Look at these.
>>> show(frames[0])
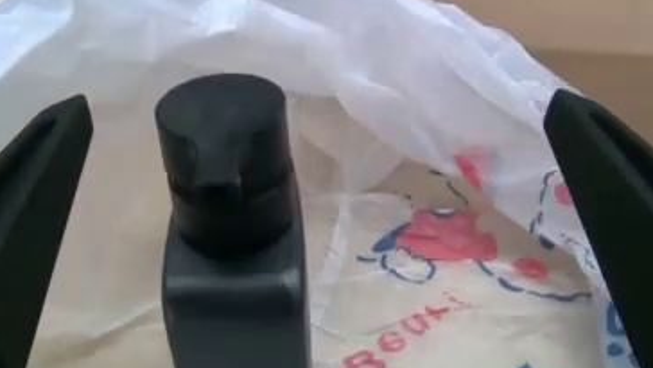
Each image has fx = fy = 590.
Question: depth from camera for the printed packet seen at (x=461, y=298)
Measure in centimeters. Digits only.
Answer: 27.0

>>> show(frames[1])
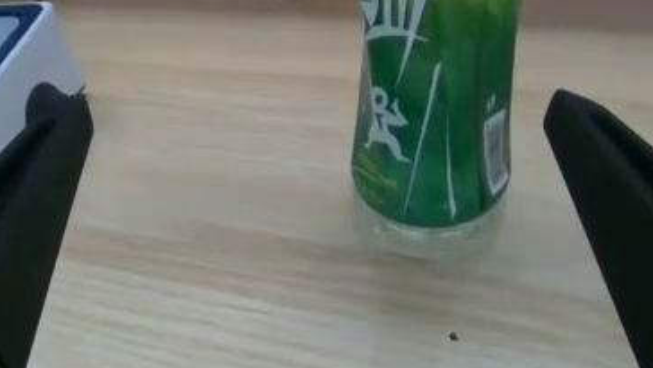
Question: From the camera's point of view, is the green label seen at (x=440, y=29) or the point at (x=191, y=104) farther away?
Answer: point at (x=191, y=104)

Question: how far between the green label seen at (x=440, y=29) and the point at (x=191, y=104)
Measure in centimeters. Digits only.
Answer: 21.9

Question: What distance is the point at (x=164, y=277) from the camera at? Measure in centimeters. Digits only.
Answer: 27.3

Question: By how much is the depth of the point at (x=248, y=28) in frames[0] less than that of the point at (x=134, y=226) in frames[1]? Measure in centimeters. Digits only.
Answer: 6.4

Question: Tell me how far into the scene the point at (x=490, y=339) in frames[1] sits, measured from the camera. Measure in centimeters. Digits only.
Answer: 24.1

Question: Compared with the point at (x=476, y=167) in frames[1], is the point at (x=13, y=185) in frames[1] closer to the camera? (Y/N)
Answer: Y.

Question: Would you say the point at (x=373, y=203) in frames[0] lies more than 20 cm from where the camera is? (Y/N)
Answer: Y.

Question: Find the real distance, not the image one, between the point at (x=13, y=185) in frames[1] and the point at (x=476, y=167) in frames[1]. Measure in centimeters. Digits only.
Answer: 19.0

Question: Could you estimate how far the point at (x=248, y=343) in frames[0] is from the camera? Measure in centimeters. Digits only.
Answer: 14.7

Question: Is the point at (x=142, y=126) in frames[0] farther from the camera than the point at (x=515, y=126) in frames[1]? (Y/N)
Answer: N.

